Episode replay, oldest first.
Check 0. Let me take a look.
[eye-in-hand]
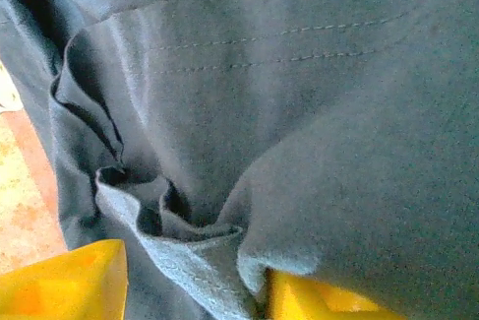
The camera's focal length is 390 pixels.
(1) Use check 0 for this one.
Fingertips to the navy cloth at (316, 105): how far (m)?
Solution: Around 0.047 m
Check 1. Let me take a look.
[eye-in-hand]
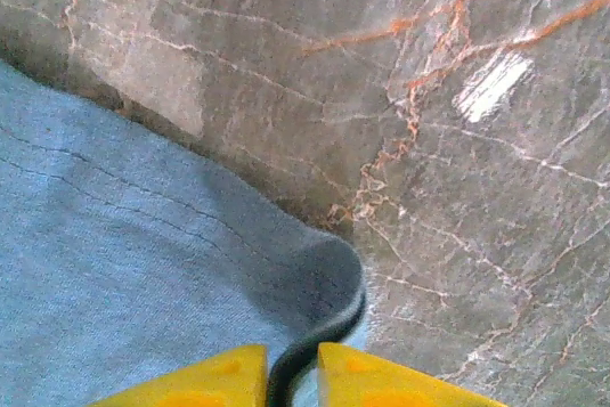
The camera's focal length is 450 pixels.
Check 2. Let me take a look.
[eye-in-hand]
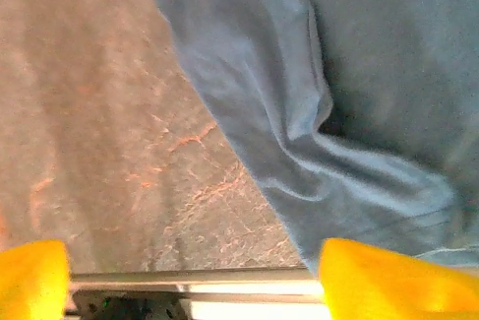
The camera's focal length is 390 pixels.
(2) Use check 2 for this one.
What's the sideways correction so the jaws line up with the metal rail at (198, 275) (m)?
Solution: Right by 0.005 m
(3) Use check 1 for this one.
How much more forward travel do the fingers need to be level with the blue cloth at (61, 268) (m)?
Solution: Around 0.018 m
